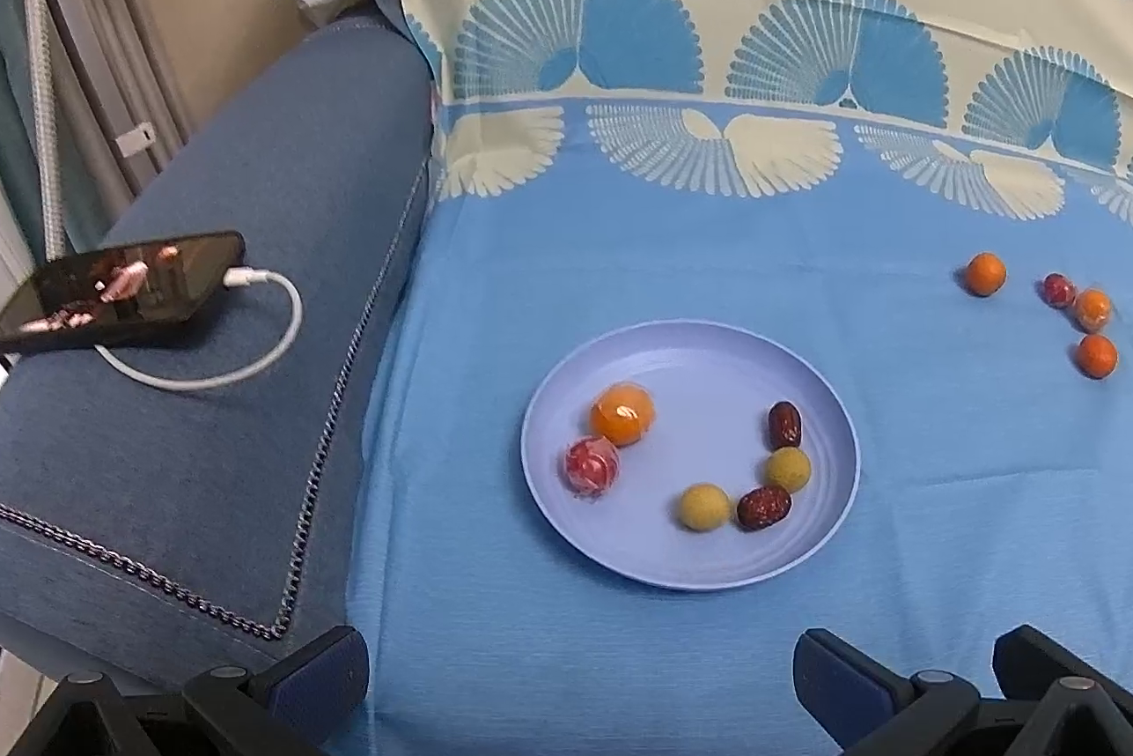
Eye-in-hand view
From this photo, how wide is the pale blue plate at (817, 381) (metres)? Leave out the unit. 0.199
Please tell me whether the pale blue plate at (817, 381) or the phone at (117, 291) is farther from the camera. pale blue plate
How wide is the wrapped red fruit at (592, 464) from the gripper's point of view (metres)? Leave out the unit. 0.032
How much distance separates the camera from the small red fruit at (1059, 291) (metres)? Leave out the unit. 0.457
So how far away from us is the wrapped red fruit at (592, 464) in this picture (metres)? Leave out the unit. 0.367
